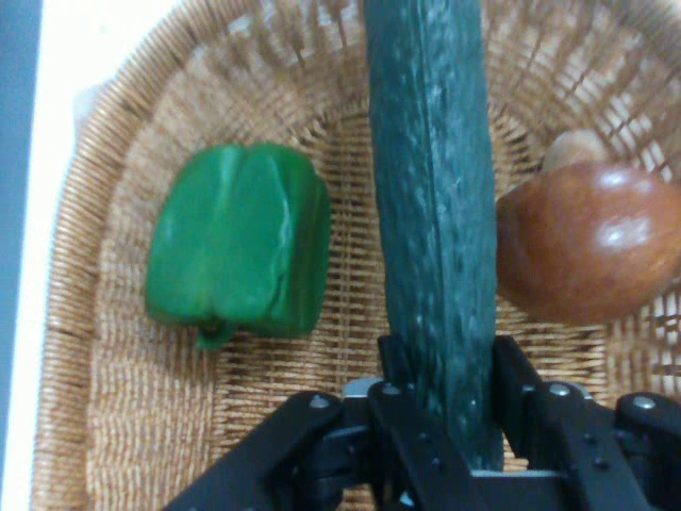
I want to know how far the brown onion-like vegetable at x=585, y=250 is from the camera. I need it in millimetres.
226 millimetres
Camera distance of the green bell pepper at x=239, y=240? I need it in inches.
10.4 inches
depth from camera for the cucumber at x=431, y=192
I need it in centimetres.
16.5 centimetres
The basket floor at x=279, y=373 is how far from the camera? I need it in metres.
0.305 metres
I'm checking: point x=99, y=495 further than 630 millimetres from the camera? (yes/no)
No
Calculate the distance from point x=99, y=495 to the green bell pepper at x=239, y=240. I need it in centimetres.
13.0 centimetres
